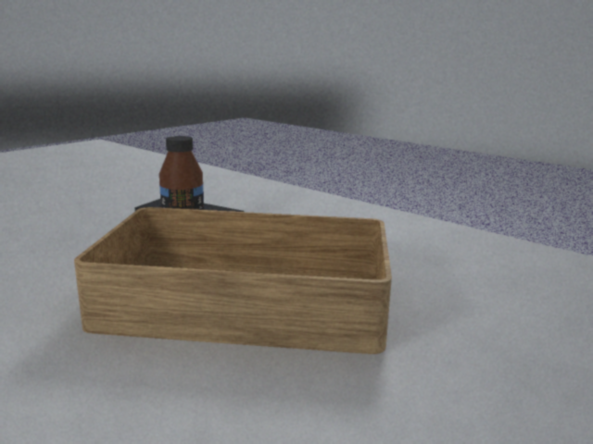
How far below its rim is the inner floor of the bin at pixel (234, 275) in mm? 60 mm
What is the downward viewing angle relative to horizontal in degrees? 19 deg
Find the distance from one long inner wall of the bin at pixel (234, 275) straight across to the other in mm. 150 mm
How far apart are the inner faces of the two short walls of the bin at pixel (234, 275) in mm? 254 mm
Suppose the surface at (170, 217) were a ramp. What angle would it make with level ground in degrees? 90 deg
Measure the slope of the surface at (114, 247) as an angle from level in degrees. 90 deg
